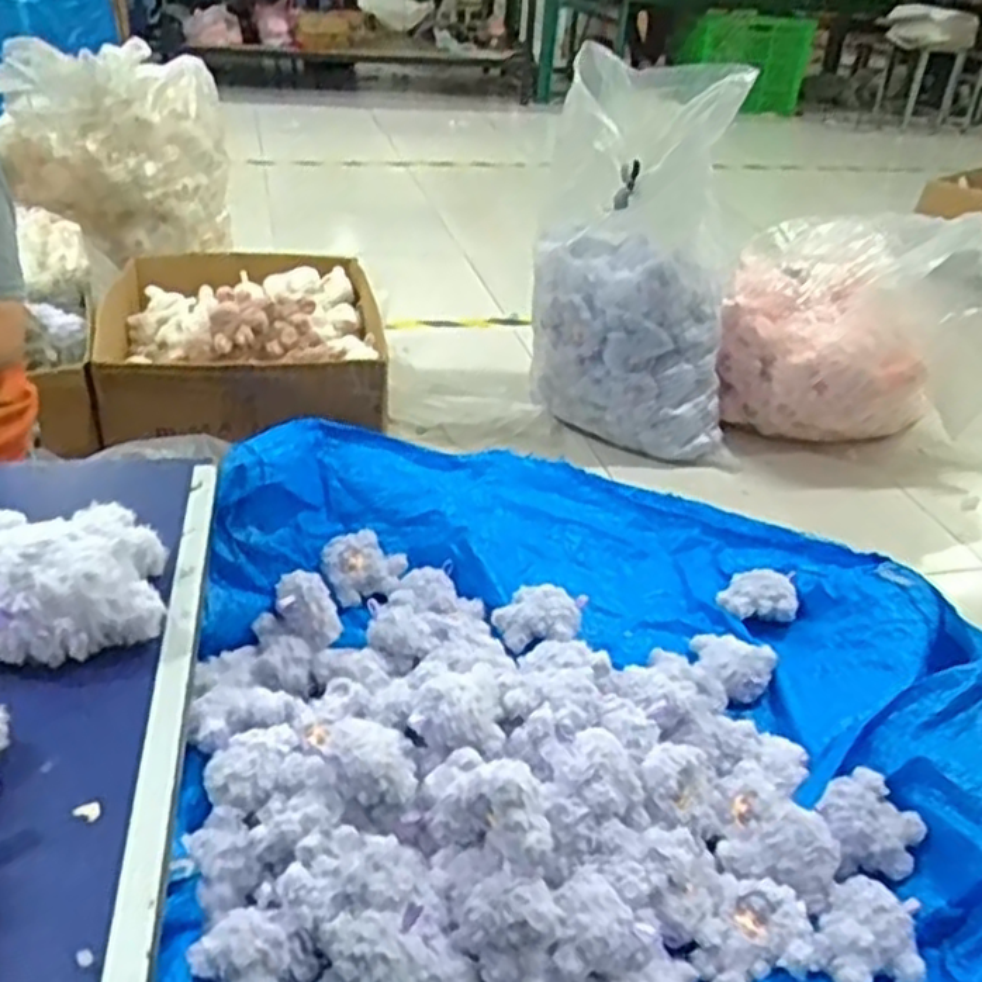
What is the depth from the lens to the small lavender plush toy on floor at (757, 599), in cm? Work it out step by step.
Edges: (716, 595), (799, 602)
Physical size parallel to the image plane ≈ 13.7 cm
Size in the image = √((799 - 716)² + (602 - 595)²) = 83 px
Focal length ≈ 930 px
Distance from the camera = focal length × physical size / size in the image = 930 × 13.7 / 83 = 153.5 cm
